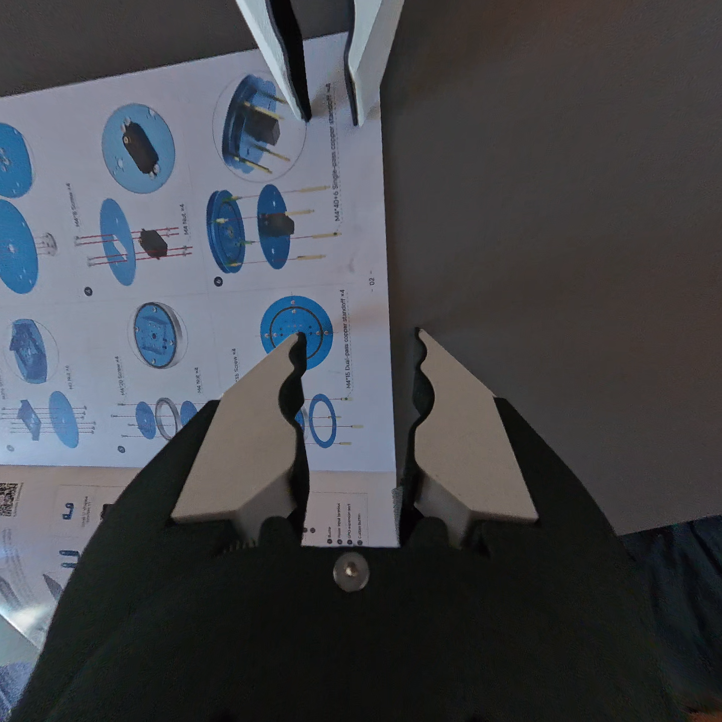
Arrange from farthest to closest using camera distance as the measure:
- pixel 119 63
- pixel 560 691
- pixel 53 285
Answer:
pixel 53 285 > pixel 119 63 > pixel 560 691

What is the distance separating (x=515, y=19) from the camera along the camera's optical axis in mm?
122

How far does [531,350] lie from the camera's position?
0.485 ft

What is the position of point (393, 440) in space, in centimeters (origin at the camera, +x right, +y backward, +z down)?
(1.8, -16.7, 4.4)

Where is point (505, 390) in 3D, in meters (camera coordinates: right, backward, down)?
(0.073, -0.154, 0.015)

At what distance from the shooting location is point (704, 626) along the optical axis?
1.341 ft

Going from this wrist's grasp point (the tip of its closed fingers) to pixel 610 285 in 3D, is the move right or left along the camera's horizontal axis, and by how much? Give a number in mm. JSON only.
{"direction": "right", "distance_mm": 114}

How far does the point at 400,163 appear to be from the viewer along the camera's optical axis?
0.139 meters

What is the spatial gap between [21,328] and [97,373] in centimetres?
5.4

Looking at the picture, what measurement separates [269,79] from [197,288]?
0.104 m

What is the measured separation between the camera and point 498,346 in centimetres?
15.0

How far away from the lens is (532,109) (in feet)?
0.419

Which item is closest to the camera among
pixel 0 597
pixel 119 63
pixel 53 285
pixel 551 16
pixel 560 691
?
pixel 560 691

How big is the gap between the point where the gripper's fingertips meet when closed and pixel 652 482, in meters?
0.166

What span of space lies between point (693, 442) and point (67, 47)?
0.359m

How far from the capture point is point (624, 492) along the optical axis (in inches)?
6.14

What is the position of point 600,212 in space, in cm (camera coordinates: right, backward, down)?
(10.4, -13.2, -6.5)

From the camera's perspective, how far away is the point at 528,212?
0.136 m

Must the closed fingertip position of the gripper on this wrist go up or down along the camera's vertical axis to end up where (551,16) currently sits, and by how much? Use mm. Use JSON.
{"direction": "up", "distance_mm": 122}

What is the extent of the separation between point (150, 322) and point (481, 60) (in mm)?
203

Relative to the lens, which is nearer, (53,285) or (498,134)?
(498,134)

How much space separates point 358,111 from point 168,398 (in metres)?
0.178

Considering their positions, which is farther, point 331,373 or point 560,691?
point 331,373

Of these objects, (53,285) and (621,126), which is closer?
(621,126)

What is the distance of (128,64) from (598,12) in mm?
206

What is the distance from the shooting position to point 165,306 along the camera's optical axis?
0.168m

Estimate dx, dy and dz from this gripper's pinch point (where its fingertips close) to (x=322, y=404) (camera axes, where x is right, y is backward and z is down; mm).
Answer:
(-21, -15, 38)
